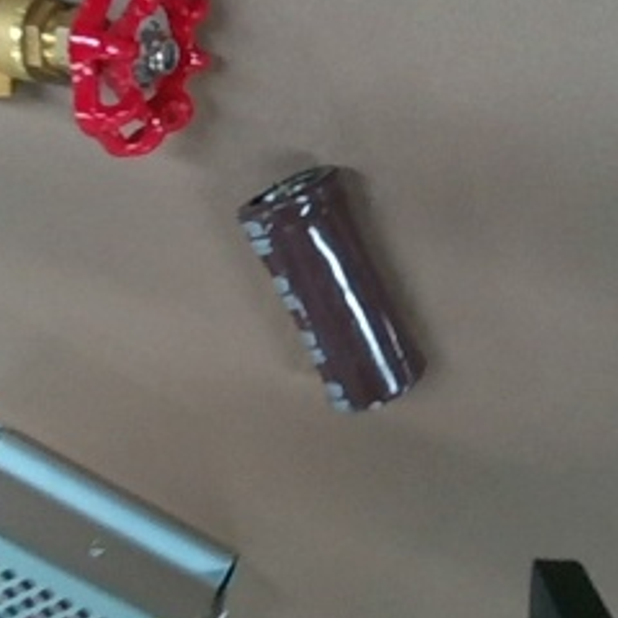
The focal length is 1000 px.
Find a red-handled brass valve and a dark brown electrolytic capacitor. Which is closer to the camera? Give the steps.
Red-handled brass valve: at (101, 52), depth ≈ 22.5 cm
Dark brown electrolytic capacitor: at (330, 284), depth ≈ 26.4 cm
Depths: 22.5 < 26.4
Closer to the camera: red-handled brass valve
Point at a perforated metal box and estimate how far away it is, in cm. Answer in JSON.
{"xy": [24, 616], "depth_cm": 28.9}
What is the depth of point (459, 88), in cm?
26.6
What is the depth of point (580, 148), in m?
0.266
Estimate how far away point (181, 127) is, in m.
0.261
